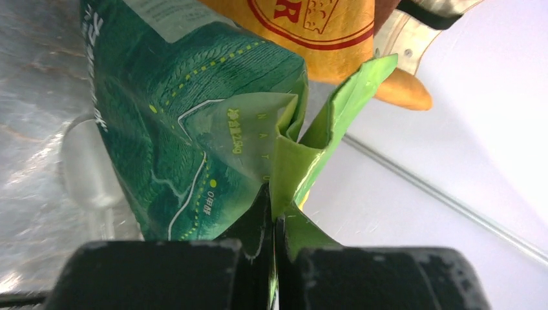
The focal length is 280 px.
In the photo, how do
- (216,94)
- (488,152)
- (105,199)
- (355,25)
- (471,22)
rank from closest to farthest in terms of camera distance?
(216,94)
(355,25)
(105,199)
(471,22)
(488,152)

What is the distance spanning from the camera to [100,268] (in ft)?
0.105

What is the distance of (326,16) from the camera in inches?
8.93

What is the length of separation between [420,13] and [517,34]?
159 mm

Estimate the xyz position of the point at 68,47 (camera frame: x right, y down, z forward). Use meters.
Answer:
(-0.187, -0.097, 0.246)

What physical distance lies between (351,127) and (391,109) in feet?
0.798

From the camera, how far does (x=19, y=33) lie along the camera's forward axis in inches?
8.51

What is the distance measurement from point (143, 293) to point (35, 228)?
400 millimetres

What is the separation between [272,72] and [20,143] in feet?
0.873

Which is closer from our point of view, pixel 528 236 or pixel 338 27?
pixel 338 27

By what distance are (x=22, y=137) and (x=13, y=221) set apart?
0.105 metres

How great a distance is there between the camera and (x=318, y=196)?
3.337ft

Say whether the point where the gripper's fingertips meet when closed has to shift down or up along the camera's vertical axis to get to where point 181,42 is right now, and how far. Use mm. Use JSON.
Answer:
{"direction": "up", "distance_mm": 82}

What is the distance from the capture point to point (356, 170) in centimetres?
103.2

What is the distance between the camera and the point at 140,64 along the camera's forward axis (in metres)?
0.167

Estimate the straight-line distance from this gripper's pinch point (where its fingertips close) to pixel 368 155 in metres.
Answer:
0.955

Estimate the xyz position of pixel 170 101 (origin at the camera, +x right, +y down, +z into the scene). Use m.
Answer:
(-0.061, -0.031, 0.158)

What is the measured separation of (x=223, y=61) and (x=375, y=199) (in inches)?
36.87

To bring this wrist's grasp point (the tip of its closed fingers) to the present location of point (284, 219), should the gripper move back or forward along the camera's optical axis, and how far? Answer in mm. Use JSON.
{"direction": "back", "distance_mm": 53}

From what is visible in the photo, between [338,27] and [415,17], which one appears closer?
[338,27]

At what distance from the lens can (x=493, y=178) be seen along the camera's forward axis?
73.2 cm

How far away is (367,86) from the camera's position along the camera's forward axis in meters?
0.130

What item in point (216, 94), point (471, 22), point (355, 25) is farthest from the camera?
point (471, 22)

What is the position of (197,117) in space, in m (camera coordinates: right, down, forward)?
(-0.044, -0.021, 0.152)

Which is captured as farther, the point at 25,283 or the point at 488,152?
the point at 488,152

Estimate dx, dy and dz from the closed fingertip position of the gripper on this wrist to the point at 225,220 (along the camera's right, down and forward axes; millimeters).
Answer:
(-29, 19, 13)

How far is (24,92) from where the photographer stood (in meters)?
0.239
